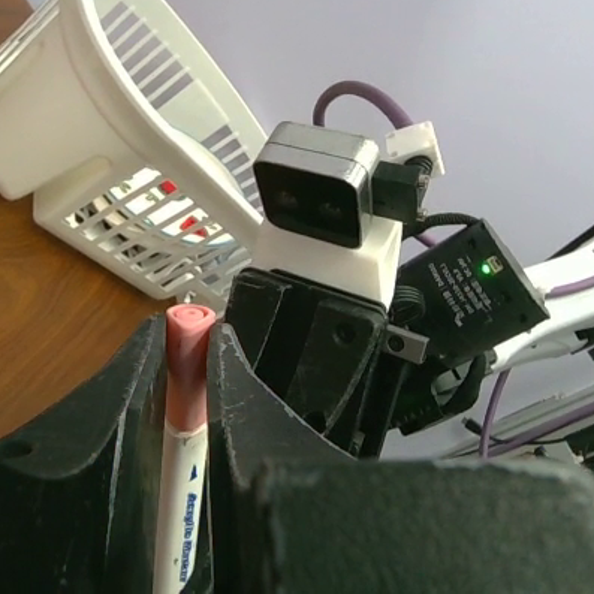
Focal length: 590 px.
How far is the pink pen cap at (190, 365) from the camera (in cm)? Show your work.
Actual span ≈ 3.2 cm
Edge pixels: (190, 304), (190, 431)
Apparent span = 431 - 304 = 127 px
Distance from the camera = focal length × actual span / apparent span = 590 × 3.2 / 127 = 14.9 cm
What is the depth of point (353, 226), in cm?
21.3
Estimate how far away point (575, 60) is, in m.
0.673
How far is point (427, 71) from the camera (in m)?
0.721
